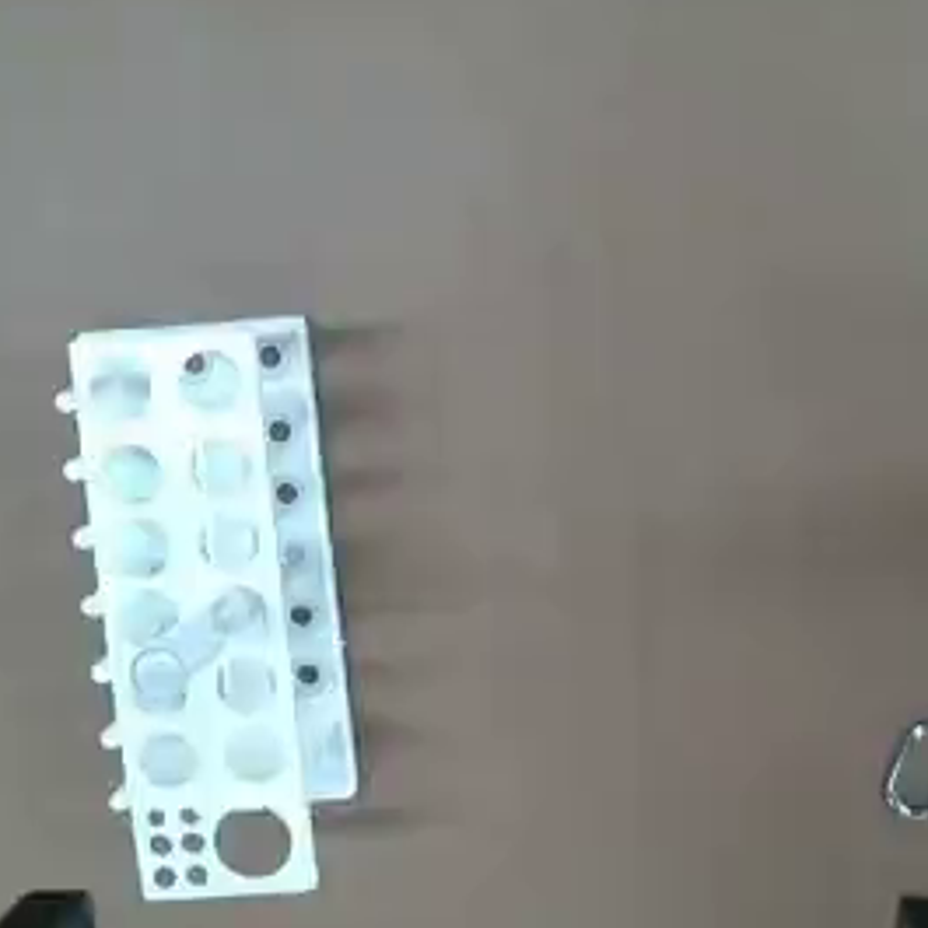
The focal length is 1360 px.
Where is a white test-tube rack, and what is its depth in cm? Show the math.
Pixel: (208, 614)
Opposite edges: (182, 325), (242, 893)
Size in pixels = √((242 − 182)² + (893 − 325)²) = 571 px
Physical size ≈ 22.3 cm
Distance from the camera = focal length × physical size / size in pixels = 1360 × 22.3 / 571 = 53.1 cm
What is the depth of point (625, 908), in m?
0.638
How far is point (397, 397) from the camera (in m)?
0.597
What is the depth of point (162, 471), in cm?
50.9
